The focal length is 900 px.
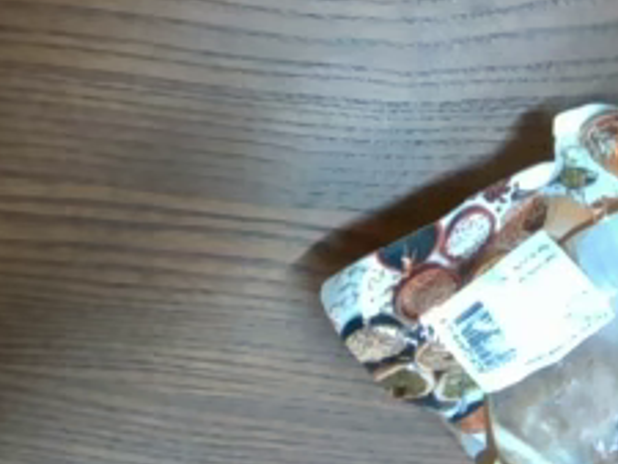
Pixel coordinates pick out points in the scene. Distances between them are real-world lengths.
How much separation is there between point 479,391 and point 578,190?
75mm

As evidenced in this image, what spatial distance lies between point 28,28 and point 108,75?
0.103 ft

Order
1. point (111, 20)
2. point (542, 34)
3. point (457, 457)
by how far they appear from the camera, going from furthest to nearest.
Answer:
1. point (457, 457)
2. point (542, 34)
3. point (111, 20)

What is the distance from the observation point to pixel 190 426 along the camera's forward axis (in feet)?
1.075

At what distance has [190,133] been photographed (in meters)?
0.309

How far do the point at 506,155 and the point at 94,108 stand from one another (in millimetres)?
147

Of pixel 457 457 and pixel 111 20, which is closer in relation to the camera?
pixel 111 20

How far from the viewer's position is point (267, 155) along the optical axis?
1.028 feet

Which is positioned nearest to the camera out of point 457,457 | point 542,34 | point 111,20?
point 111,20

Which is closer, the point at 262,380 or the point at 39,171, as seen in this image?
the point at 39,171

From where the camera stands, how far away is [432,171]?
12.67 inches

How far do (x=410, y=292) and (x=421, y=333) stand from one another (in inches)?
0.56

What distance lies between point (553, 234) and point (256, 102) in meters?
0.109

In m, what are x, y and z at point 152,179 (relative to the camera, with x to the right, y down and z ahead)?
(-0.055, -0.019, 0.310)

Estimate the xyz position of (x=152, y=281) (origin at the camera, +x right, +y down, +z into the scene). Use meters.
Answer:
(-0.056, 0.017, 0.316)

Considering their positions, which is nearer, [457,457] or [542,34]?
[542,34]

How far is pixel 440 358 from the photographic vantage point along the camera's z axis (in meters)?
0.307

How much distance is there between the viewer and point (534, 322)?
0.984 feet

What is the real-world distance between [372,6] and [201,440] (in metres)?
0.167

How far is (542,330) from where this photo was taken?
11.83 inches

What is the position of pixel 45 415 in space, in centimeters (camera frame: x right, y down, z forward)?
(-9.5, 6.6, 32.0)

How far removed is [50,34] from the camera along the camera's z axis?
0.297m

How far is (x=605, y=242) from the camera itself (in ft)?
0.988
